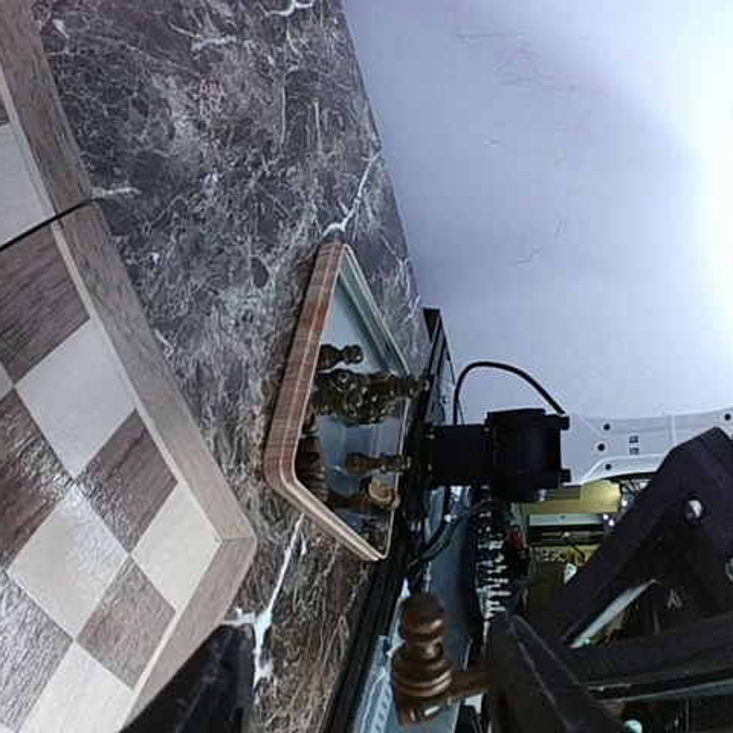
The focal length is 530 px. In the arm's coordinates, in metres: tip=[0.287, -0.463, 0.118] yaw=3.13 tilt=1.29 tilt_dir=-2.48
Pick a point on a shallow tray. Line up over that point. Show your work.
Shallow tray: pixel (351, 324)
Going straight down, the gripper lands at: (96, 597)
Error right in the image ≈ 0.235 m
Error up in the image ≈ 0.147 m
Image right, in the arm's axes = (cos(yaw), sin(yaw)) = (cos(3.13), sin(3.13)) = (-1.000, 0.012)
Image up, in the arm's axes = (-sin(yaw), cos(yaw)) = (-0.012, -1.000)
Move = error right × image right + error up × image up = 0.235 × (-1.000, 0.012) + 0.147 × (-0.012, -1.000) = (-0.237, -0.144) m
Target = tip + move = (0.287, -0.463) + (-0.237, -0.144) = (0.050, -0.607) m
Distance to move = √((-0.237)² + (-0.144)²) = 0.277 m
Already lined up (within 0.02 m)? 0.277 ≥ 0.02, so no
